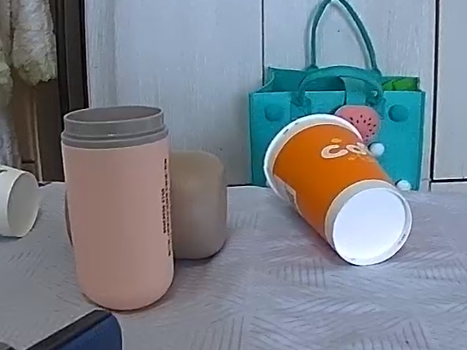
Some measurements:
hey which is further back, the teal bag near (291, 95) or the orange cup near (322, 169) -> That would be the teal bag.
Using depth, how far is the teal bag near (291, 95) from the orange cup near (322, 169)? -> Around 55.1 cm.
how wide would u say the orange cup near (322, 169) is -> Something like 6.7 cm.
